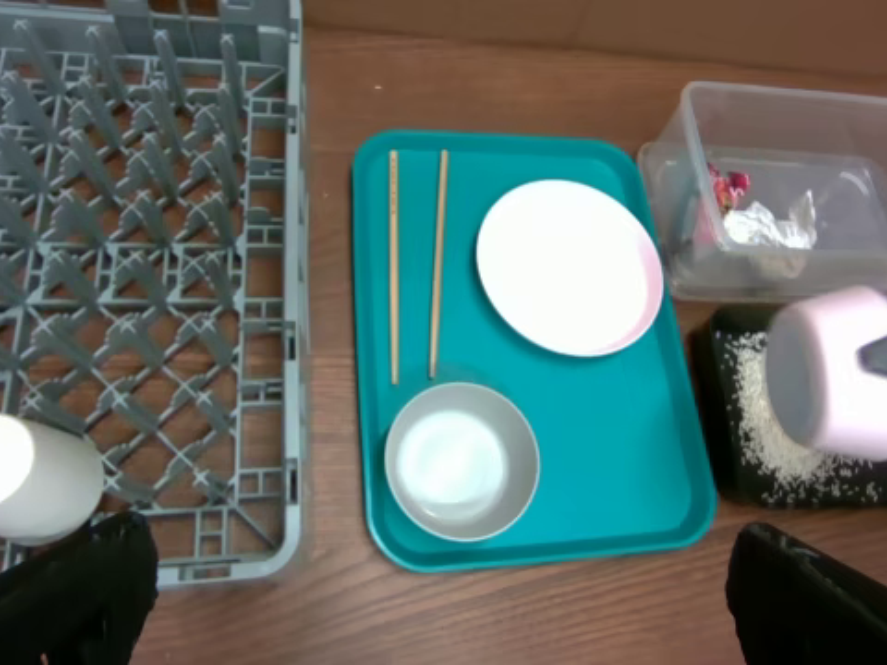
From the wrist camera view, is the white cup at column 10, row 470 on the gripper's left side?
Yes.

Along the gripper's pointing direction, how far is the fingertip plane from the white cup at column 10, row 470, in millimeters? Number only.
196

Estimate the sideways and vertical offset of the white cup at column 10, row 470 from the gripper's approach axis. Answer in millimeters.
left 245; down 144

